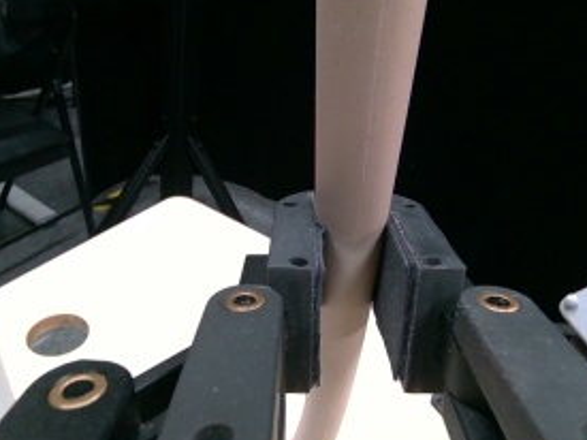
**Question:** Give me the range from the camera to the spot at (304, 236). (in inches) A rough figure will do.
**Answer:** 4 in.

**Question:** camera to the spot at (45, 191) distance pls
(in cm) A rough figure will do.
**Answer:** 161 cm.

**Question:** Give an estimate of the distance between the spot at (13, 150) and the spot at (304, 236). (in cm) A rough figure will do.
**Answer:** 113 cm.

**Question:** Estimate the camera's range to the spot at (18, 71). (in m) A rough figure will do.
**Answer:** 2.01 m.

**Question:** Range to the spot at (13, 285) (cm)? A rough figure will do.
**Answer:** 45 cm.

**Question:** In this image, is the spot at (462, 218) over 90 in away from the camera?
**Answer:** No.

